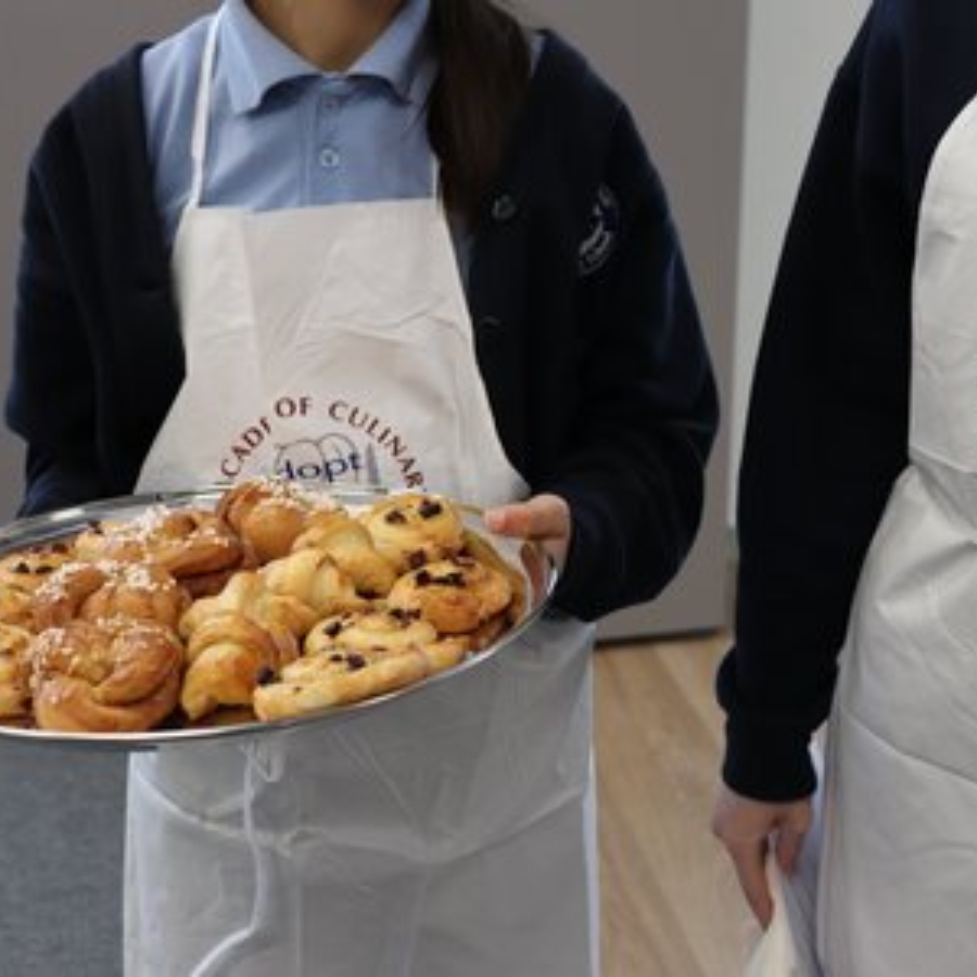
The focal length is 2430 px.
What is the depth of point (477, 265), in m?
1.60
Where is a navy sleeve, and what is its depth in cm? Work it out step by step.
Position in the image: (633, 398)
Edges: (620, 607), (626, 112)
Size in the image = √((626 − 620)² + (607 − 112)²) = 495 px
Real size ≈ 33.9 cm
Distance from the camera = focal length × real size ÷ size in the image = 2430 × 33.9 ÷ 495 = 166.4 cm
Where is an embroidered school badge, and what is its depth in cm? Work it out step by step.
Position in the image: (600, 232)
Edges: (587, 275), (610, 190)
Size in the image = √((610 − 587)² + (275 − 190)²) = 88 px
Real size ≈ 5.9 cm
Distance from the camera = focal length × real size ÷ size in the image = 2430 × 5.9 ÷ 88 = 162.9 cm
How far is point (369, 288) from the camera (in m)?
1.59
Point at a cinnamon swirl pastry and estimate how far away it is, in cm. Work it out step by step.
Position in the image: (109, 594)
Edges: (34, 597), (184, 591)
Size in the image = √((184 − 34)² + (597 − 591)²) = 150 px
Real size ≈ 9.1 cm
Distance from the camera = focal length × real size ÷ size in the image = 2430 × 9.1 ÷ 150 = 147.4 cm
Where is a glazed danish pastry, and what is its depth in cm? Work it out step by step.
Position in the image: (337, 682)
Edges: (252, 701), (428, 659)
Size in the image = √((428 − 252)² + (701 − 659)²) = 181 px
Real size ≈ 10.2 cm
Distance from the camera = focal length × real size ÷ size in the image = 2430 × 10.2 ÷ 181 = 136.9 cm
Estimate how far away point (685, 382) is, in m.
1.69
